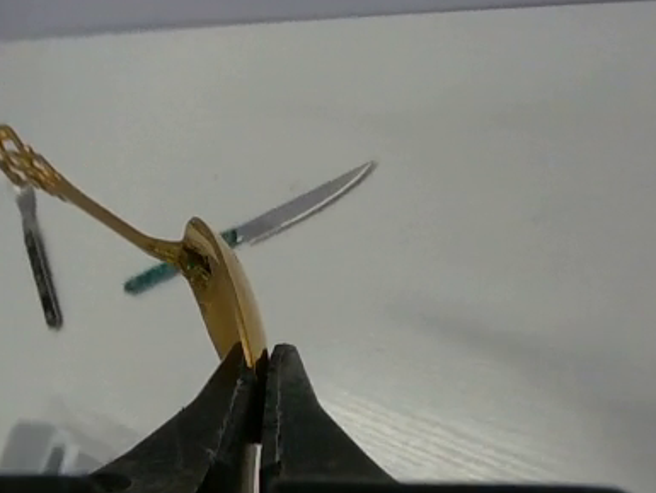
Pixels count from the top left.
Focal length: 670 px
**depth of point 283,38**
56.7cm

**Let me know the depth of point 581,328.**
36.7cm

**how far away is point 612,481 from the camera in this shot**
33.4cm

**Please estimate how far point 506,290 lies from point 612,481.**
11.6cm

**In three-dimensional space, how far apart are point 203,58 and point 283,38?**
8.8cm

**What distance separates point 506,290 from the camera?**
39.5cm

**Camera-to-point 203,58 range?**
61.2cm

